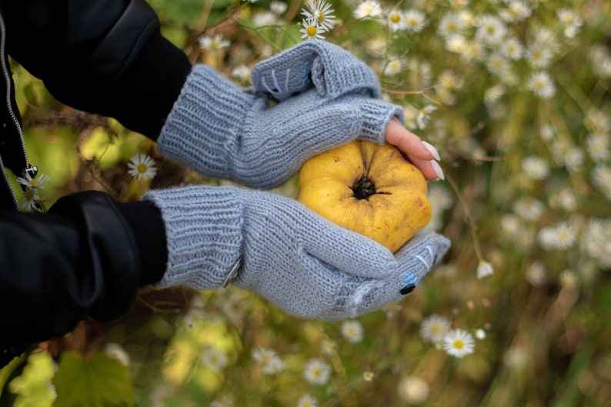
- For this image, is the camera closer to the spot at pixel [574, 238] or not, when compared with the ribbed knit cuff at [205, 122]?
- No
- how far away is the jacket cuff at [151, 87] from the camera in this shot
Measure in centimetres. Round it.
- 57 centimetres
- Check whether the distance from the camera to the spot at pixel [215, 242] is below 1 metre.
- Yes
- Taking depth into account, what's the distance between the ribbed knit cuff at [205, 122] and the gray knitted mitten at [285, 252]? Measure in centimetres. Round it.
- 13 centimetres
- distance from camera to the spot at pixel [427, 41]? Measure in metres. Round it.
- 0.74 metres
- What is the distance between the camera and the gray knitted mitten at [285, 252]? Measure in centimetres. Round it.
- 53 centimetres
